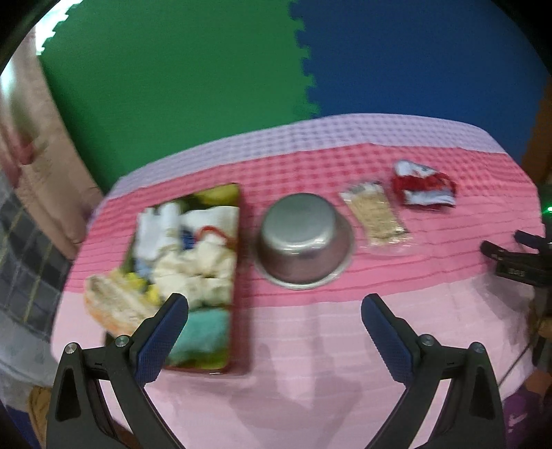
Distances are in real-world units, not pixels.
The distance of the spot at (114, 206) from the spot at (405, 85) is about 83 centimeters.
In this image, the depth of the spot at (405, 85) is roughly 36 centimeters.
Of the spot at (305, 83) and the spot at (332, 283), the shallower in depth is the spot at (332, 283).
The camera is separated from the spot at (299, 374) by 17 centimeters.
